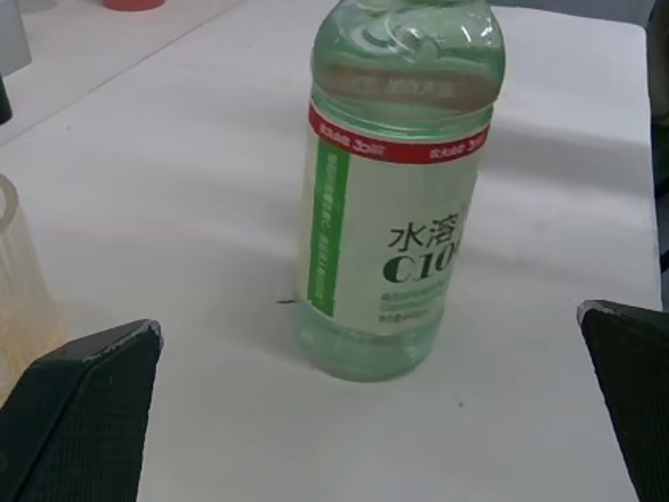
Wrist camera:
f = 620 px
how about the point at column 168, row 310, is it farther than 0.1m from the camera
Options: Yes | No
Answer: Yes
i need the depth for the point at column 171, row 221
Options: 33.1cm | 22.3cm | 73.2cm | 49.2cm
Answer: 33.1cm
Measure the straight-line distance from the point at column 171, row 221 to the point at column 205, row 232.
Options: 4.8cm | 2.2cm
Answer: 2.2cm
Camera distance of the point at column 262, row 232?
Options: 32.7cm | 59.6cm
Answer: 32.7cm
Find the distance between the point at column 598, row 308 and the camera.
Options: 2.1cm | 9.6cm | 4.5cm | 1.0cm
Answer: 9.6cm
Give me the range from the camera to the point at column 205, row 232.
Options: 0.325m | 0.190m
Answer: 0.325m
